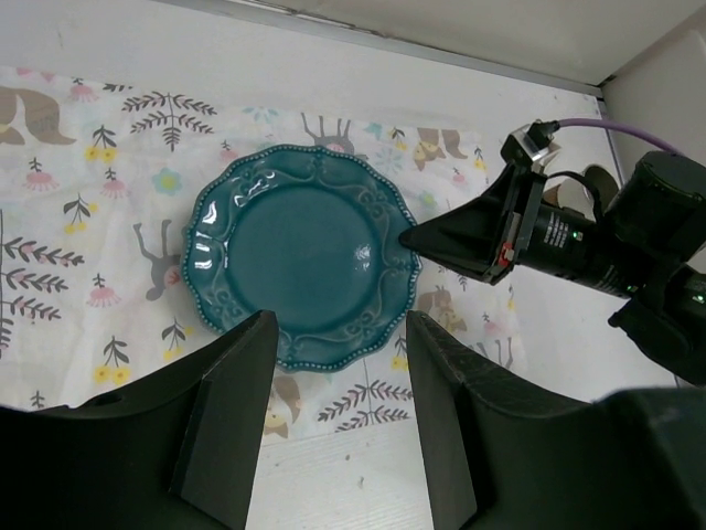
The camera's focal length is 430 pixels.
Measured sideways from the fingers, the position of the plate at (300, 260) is 0.042 m to the left.
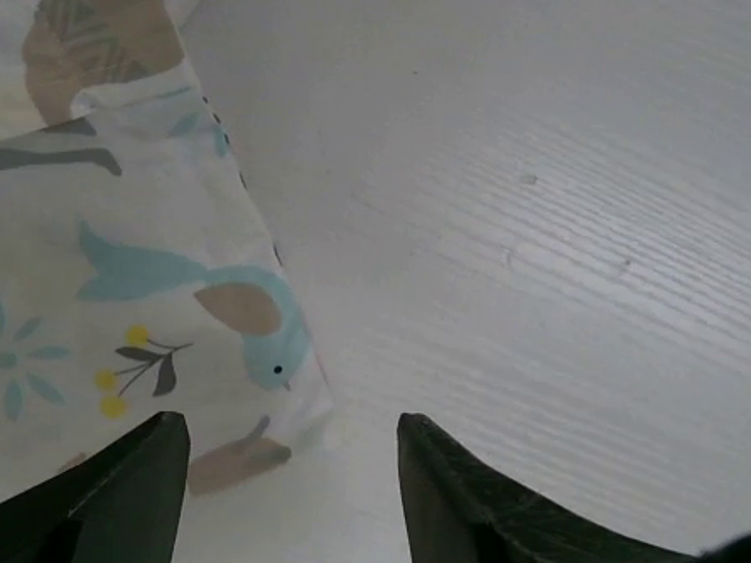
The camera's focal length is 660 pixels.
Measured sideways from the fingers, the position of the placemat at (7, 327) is 0.090 m to the left.
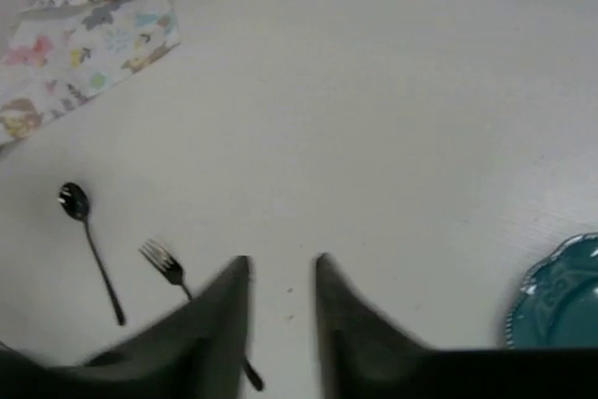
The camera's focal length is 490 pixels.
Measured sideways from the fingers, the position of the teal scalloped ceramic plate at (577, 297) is 0.233 m to the right.
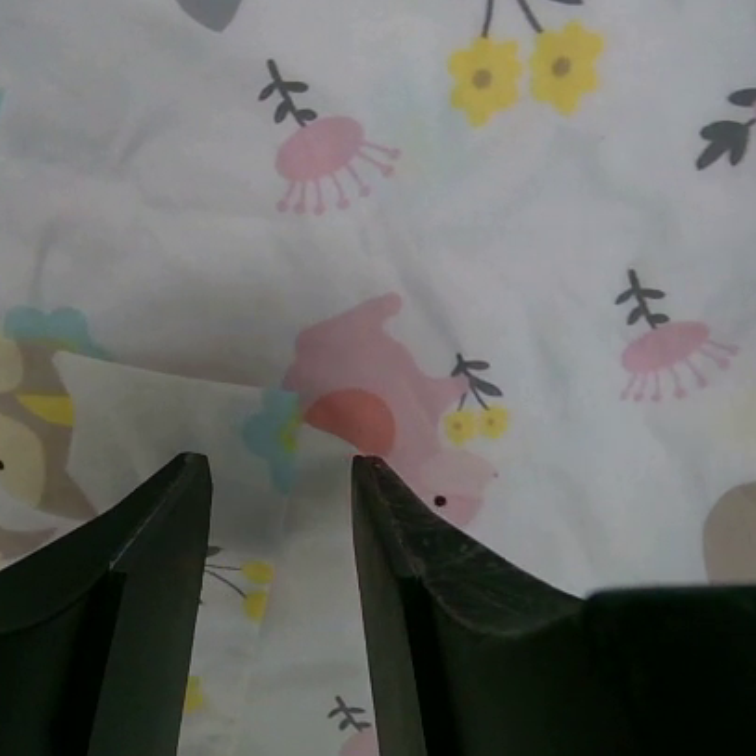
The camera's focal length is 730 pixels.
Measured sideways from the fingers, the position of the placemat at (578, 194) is 0.058 m to the right.
